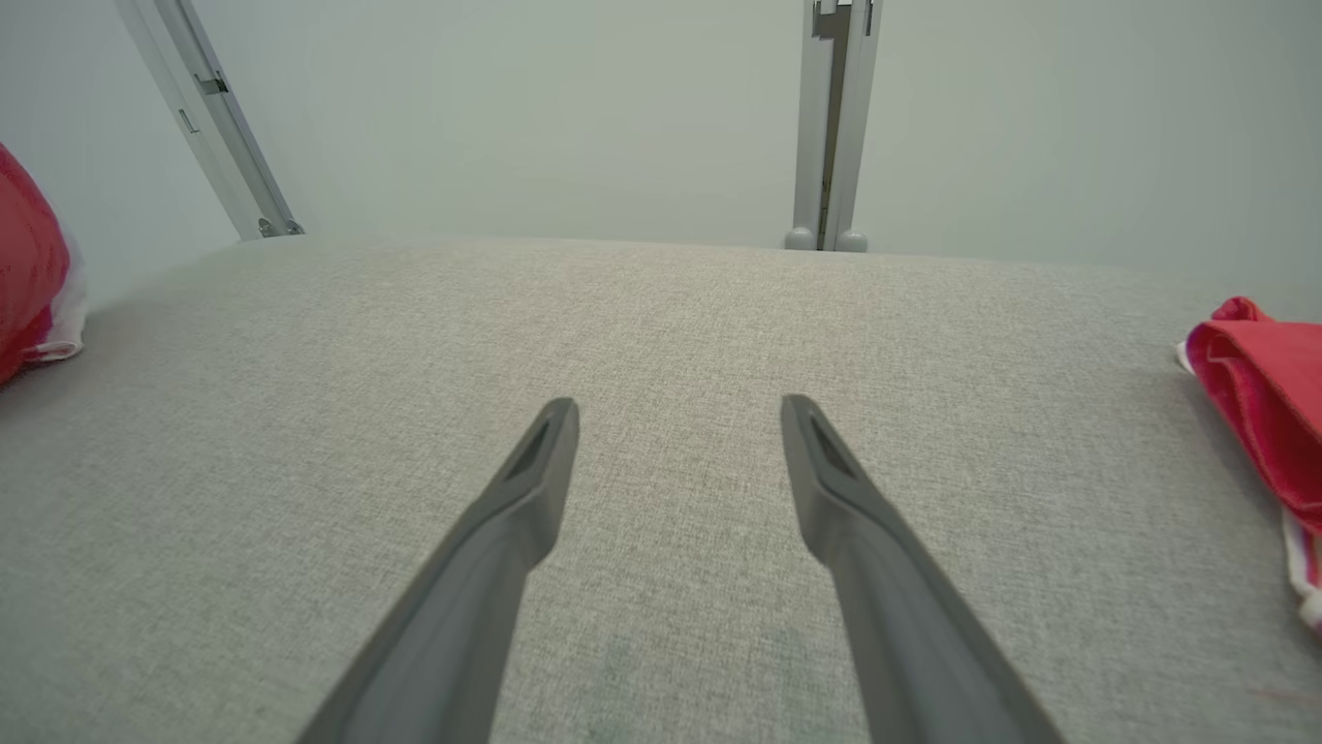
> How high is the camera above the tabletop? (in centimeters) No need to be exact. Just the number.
15
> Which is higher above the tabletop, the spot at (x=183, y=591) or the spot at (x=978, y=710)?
spot at (x=978, y=710)
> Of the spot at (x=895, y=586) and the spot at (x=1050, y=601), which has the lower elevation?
spot at (x=1050, y=601)
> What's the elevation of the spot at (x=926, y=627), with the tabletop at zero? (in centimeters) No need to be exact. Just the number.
9
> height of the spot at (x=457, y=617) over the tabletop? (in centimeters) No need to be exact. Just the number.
9
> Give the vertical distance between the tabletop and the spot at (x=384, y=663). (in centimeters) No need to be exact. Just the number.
9
